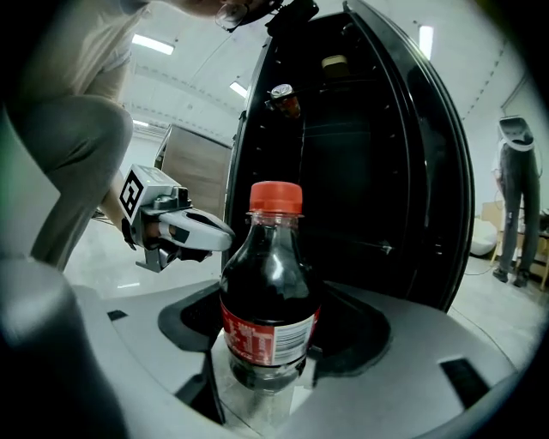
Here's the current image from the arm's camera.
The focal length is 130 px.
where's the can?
on a shelf in the black cabinet
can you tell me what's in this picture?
a gripper's-eye view of a bottle of dark drink in front of an open black fridge-like cabinet, with a person crouching on the left holding another gripper device and someone standing on the right.
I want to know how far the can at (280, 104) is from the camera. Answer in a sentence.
The can at (280, 104) has a depth from the camera of 309 millimeters.
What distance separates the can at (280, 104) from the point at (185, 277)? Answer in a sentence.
Between the can at (280, 104) and the point at (185, 277), the distance is 680 millimeters.
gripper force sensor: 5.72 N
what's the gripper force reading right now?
the gripper force sensor reads 5.72 N.
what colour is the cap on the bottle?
the bottle's cap is red.
